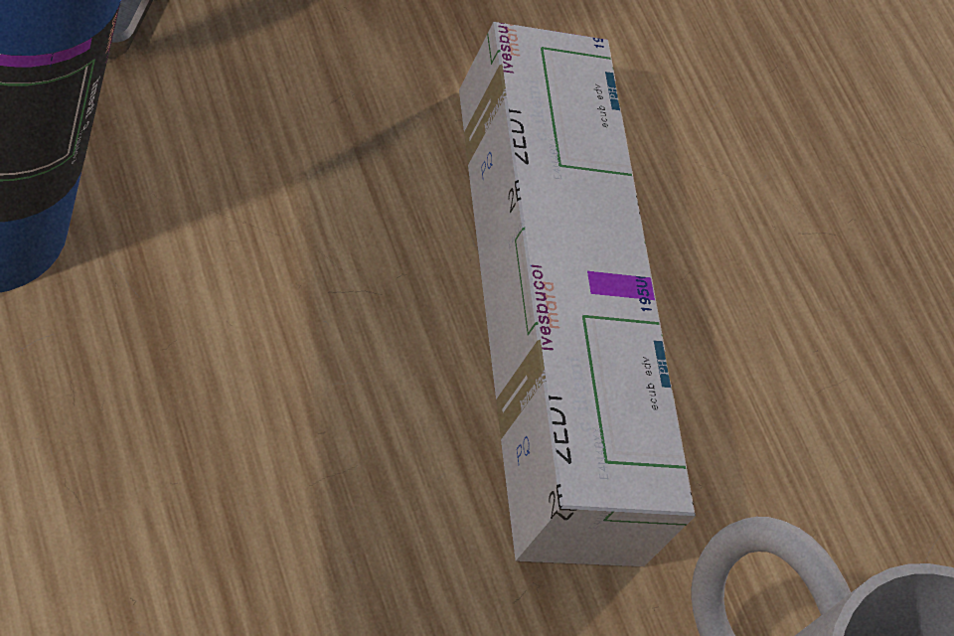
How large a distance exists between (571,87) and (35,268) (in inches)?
7.74

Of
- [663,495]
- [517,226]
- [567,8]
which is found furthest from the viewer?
[567,8]

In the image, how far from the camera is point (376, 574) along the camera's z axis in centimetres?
50.2

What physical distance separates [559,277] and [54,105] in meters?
0.174

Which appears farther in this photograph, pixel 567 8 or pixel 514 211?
pixel 567 8

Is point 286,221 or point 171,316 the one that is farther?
point 286,221

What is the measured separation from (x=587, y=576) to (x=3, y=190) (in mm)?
216

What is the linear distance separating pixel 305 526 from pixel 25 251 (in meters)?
0.119

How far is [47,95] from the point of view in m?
0.435

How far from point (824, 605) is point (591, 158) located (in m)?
0.186

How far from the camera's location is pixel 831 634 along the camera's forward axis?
0.426m

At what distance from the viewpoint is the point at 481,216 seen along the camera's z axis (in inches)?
22.88

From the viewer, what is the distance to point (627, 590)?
529 millimetres

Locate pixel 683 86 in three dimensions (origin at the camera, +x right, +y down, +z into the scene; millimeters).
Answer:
(83, -93, 661)

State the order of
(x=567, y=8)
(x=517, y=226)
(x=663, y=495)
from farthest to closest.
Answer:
(x=567, y=8), (x=517, y=226), (x=663, y=495)

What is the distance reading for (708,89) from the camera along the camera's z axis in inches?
26.19

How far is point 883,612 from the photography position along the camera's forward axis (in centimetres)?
46.8

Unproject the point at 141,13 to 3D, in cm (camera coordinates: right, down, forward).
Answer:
(-11.7, -10.7, 57.5)

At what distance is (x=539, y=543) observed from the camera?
510 millimetres

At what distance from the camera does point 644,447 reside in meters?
0.510

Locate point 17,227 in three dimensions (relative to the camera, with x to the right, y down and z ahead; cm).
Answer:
(-13.5, -2.7, 48.3)

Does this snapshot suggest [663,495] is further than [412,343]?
No

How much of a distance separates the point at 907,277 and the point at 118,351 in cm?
31.2
